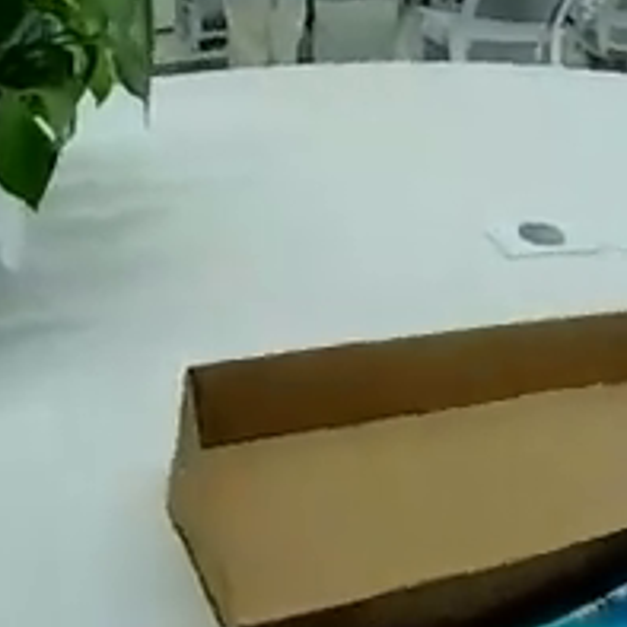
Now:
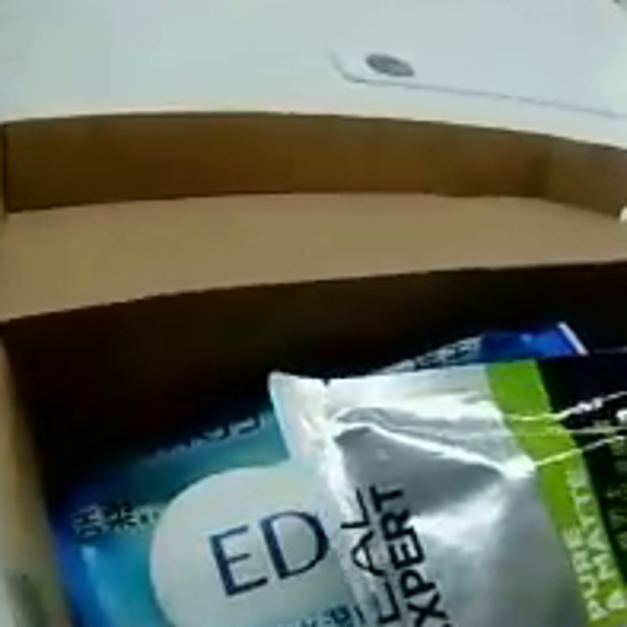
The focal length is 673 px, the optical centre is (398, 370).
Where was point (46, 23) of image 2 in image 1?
[202, 219]
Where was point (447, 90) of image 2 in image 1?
[599, 253]
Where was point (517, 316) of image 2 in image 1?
out of view
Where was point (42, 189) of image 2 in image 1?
[237, 425]
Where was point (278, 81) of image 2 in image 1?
[437, 266]
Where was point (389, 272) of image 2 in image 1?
[573, 536]
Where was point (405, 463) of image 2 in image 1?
out of view
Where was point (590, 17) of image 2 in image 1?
out of view
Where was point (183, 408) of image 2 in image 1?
out of view
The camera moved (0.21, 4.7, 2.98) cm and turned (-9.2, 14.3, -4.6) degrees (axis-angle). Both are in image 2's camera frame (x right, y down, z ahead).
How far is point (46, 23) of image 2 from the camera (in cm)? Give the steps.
In image 1: (202, 219)
Lens distortion: too large to triangulate
Depth ~ 42.0 cm
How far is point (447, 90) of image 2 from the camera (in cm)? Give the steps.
In image 1: (599, 253)
Lens distortion: too large to triangulate
Depth ~ 50.7 cm
